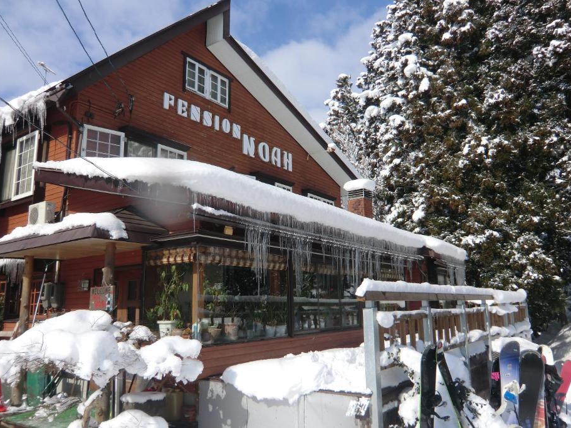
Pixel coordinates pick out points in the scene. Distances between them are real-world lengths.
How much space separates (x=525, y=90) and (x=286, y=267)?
1312 centimetres

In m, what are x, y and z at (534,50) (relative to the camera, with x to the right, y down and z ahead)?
(8.72, -5.71, 16.04)

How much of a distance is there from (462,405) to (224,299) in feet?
12.3

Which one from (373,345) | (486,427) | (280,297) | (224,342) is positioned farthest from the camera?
(280,297)

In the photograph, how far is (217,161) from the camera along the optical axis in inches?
502

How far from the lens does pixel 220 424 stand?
5.97 m

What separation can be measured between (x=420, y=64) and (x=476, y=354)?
48.8 feet

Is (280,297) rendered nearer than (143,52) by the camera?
Yes

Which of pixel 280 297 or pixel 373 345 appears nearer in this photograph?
pixel 373 345

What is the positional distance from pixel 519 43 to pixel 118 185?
15961 mm

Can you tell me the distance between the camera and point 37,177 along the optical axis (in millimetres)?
7382

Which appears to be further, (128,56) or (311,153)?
(311,153)

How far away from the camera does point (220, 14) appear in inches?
515

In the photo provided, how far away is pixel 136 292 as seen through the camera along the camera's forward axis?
7982 mm

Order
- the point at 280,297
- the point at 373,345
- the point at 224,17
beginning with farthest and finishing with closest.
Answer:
the point at 224,17, the point at 280,297, the point at 373,345

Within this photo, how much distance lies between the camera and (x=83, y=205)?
860 cm

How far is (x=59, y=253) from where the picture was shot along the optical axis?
8.43 meters

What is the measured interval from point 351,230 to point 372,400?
4.71 metres

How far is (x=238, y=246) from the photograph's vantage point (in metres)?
7.60

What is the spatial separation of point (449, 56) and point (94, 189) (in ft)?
54.8

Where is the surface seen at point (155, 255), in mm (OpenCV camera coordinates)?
(-2112, 681, 7534)

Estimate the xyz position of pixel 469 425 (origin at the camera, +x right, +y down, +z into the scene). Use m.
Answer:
(2.30, 2.64, 5.75)

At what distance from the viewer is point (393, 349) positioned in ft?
17.7
